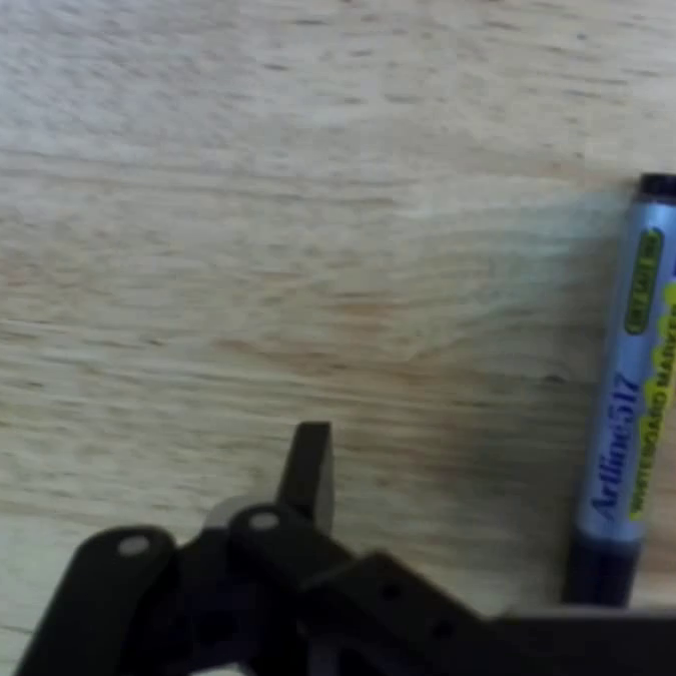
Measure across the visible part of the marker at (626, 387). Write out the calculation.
Real span ~ 1.7 cm
Edge pixels: (599, 382), (672, 397)
Span in the image = sqrt((672 - 599)**2 + (397 - 382)**2) = 75 px
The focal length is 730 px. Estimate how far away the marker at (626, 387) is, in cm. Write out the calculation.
Depth = focal length * real span / span in the image = 730 * 1.7 / 75 = 16.5 cm
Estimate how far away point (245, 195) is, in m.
0.189
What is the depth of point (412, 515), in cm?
20.7
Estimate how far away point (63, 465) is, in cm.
21.2
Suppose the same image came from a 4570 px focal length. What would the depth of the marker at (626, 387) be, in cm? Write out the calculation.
Depth = focal length * real span / span in the image = 4570 * 1.7 / 75 = 103.6 cm
